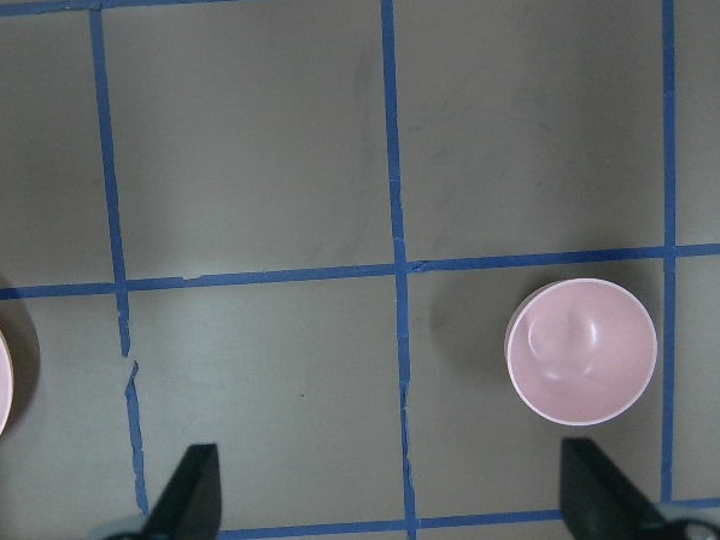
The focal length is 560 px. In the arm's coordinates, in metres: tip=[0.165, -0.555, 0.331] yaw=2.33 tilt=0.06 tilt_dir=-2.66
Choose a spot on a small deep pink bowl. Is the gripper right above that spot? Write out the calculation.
Small deep pink bowl: at (581, 334)
Going straight down, the gripper lands at: (356, 302)
Offset right in the picture ~ 0.197 m
Offset up in the picture ~ -0.034 m
Picture right, in the arm's axes = (cos(yaw), sin(yaw)) = (cos(2.33), sin(2.33)) = (-0.688, 0.725)
Picture up, in the arm's axes = (-sin(yaw), cos(yaw)) = (-0.725, -0.688)
Move = offset right * picture right + offset up * picture up = 0.197 * (-0.688, 0.725) + (-0.034) * (-0.725, -0.688) = (-0.111, 0.166) m
New position = tip + move = (0.165, -0.555) + (-0.111, 0.166) = (0.054, -0.389) m
Length of the move = sqrt((-0.111)**2 + 0.166**2) = 0.200 m
Lined up (within 0.02 m)? 0.200 >= 0.02, so no
